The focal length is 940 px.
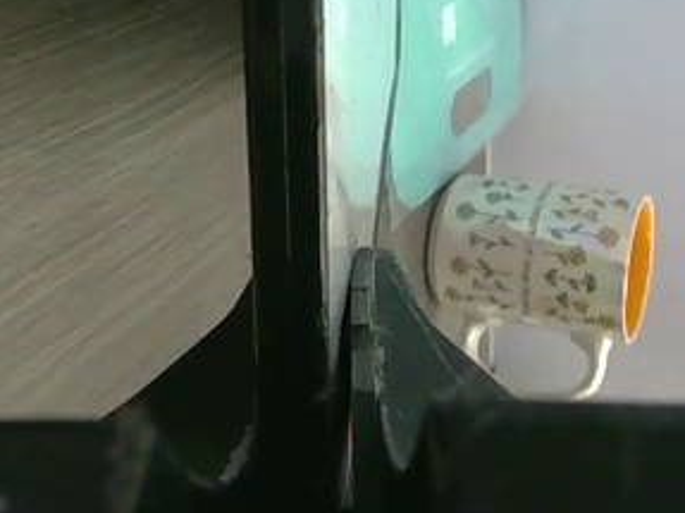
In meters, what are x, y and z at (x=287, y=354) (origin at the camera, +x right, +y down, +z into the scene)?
(-0.005, 0.010, 0.095)

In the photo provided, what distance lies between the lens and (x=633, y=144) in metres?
0.710

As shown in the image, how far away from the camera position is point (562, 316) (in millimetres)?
564

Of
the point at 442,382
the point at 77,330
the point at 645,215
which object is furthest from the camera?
the point at 645,215

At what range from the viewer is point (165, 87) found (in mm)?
320

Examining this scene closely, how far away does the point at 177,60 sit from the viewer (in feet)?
1.064

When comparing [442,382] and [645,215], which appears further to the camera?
[645,215]

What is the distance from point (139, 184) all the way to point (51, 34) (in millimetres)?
66

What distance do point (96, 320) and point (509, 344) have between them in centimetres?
56.6

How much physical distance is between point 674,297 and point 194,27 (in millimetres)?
540

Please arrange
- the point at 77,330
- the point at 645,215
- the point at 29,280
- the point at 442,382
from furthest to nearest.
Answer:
1. the point at 645,215
2. the point at 77,330
3. the point at 29,280
4. the point at 442,382

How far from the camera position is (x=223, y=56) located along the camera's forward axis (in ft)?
1.141

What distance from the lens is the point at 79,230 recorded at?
295 millimetres

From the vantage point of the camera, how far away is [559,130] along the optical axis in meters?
0.731

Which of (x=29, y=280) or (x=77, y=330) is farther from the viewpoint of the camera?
(x=77, y=330)

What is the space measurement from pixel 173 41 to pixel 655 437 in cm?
30.4

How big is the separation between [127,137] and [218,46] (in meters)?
0.059

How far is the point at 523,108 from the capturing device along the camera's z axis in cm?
73.6

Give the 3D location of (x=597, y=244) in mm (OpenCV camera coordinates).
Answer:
(147, -8, 541)

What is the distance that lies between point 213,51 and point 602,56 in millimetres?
431

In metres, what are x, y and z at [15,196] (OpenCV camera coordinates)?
(-0.094, -0.017, 0.269)

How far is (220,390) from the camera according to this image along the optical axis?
8.9 centimetres
